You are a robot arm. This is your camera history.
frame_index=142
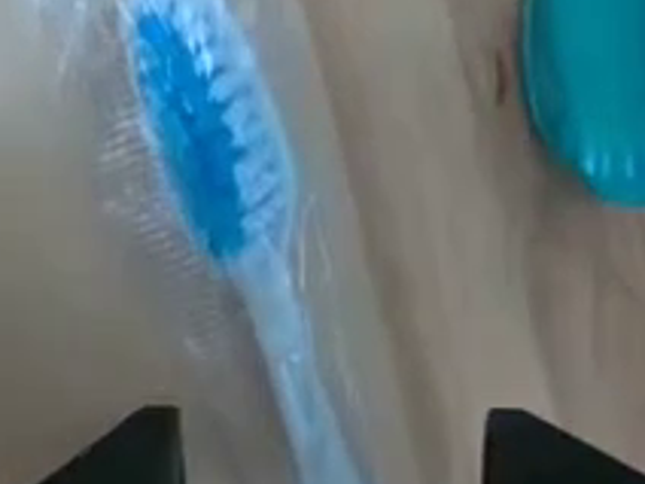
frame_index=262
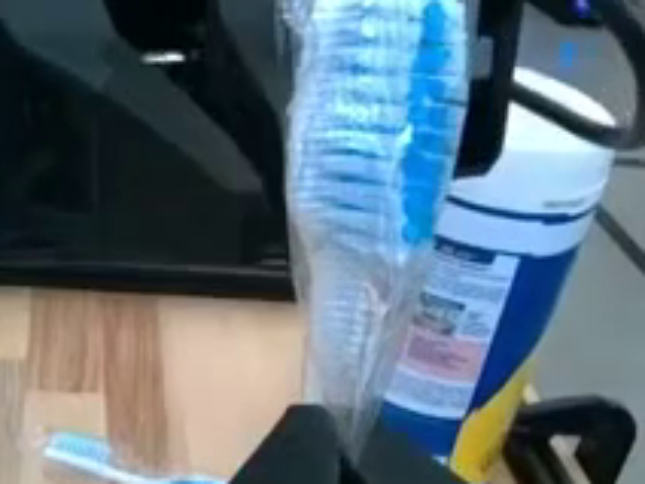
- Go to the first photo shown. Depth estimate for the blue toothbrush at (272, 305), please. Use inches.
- 4.4 inches.
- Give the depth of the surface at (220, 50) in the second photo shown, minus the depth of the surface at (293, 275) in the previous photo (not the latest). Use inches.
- 2.3 inches.
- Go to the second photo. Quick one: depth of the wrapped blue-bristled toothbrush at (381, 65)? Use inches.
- 4.1 inches.
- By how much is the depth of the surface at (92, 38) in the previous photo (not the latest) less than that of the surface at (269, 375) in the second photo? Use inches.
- 19.3 inches.
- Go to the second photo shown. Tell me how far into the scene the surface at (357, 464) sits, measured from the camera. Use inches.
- 3.5 inches.
